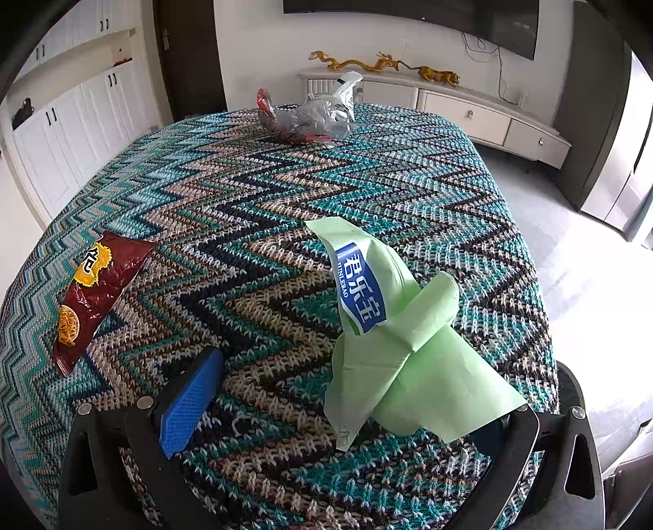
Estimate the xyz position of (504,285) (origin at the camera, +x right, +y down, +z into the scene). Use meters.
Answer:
(0.103, 0.004, 0.125)

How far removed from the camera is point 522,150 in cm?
110.0

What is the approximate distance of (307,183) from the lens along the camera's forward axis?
0.183 metres

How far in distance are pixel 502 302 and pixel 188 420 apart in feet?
0.520

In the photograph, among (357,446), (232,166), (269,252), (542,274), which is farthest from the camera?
(542,274)

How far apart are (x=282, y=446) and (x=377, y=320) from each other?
0.205ft

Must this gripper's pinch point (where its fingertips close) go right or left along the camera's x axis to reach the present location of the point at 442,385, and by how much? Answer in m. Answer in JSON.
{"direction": "right", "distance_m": 0.032}

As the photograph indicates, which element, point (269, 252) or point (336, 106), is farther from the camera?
point (336, 106)

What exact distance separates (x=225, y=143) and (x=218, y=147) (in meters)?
0.010

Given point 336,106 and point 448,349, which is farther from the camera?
point 336,106

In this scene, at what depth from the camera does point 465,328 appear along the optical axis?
0.364 ft

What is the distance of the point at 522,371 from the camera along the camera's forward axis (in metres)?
0.094

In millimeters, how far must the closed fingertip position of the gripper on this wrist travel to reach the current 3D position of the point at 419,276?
59

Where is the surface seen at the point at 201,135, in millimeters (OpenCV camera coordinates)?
(-177, -195, 268)

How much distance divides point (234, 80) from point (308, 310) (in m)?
1.820

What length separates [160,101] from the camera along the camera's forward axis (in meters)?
1.586

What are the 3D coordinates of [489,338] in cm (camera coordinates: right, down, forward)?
(8.0, 3.1, 10.7)

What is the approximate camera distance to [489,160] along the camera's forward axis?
123.7 cm

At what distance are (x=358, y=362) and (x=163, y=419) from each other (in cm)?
6.4

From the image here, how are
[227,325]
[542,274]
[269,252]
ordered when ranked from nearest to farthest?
[227,325]
[269,252]
[542,274]

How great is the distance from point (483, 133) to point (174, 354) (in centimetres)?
165.1

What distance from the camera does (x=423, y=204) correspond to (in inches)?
6.67

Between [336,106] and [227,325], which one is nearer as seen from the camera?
[227,325]

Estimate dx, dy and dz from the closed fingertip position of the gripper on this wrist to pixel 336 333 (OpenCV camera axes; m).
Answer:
(0.001, -0.012, -0.018)

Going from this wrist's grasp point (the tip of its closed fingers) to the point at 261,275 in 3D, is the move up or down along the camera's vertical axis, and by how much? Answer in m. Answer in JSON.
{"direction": "up", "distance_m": 0.038}

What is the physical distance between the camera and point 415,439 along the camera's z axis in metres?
0.082

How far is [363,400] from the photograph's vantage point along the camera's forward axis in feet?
0.228
